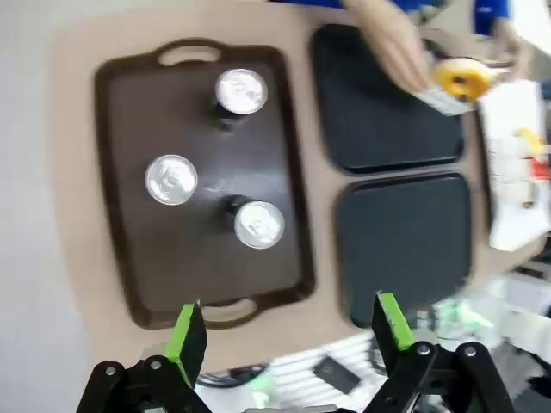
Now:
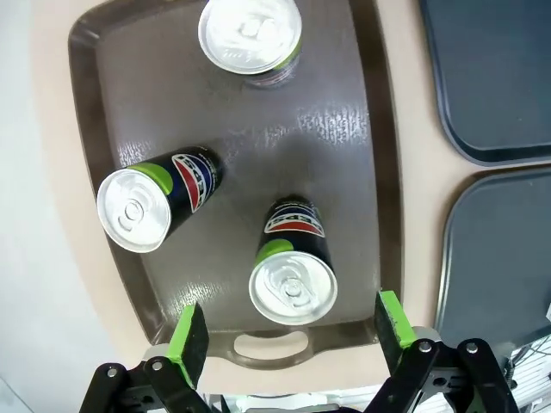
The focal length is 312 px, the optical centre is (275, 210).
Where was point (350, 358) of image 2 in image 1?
[284, 322]
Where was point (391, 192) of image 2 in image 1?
[299, 193]
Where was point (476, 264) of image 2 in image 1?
[360, 242]
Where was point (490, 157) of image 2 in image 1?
[359, 171]
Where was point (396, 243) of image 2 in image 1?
[305, 226]
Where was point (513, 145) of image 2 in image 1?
[375, 164]
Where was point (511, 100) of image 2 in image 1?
[372, 137]
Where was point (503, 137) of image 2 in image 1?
[367, 159]
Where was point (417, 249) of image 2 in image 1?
[319, 232]
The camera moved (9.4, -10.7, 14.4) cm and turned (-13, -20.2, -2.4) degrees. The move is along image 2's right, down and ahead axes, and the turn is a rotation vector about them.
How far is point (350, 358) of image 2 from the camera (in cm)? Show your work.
Match in image 1: (284, 322)
Lens distortion: too large to triangulate
Estimated depth ≈ 35.2 cm
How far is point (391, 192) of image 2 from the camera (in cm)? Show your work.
Match in image 1: (299, 193)
Lens distortion: too large to triangulate
Estimated depth ≈ 27.2 cm
